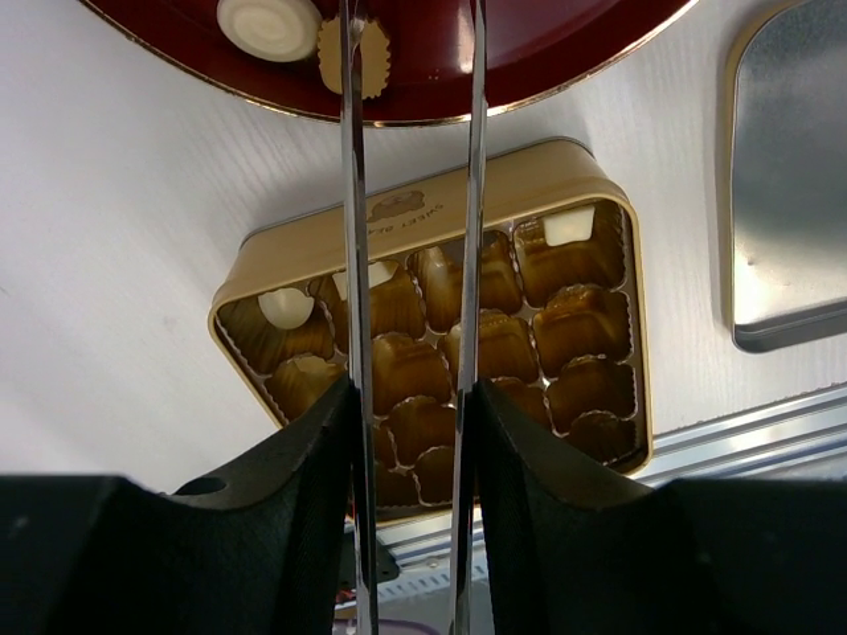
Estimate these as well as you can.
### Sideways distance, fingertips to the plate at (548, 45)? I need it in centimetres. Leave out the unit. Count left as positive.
-5.3

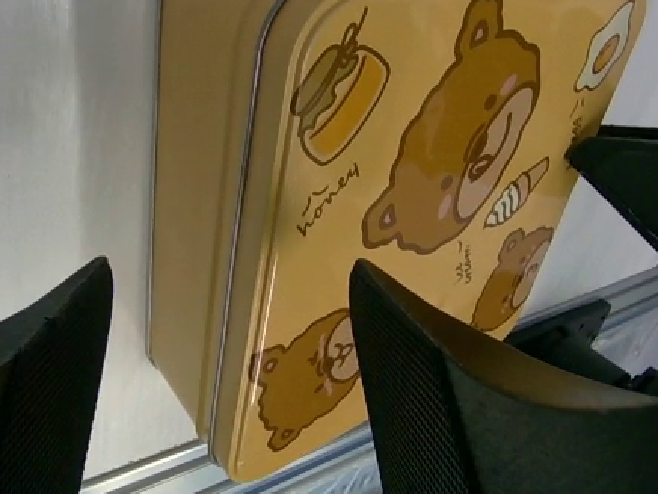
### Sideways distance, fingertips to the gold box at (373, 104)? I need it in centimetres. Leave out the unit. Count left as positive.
-3.9

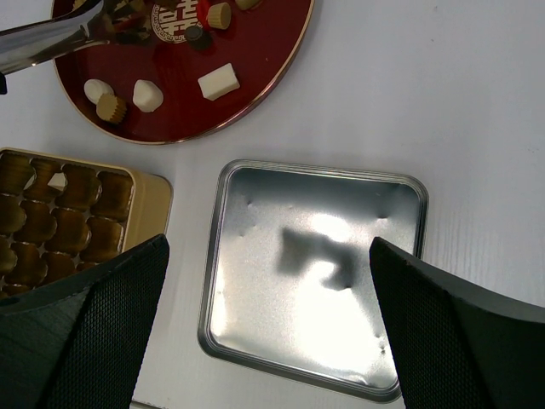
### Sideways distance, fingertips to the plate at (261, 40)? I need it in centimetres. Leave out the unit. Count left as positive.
1.0

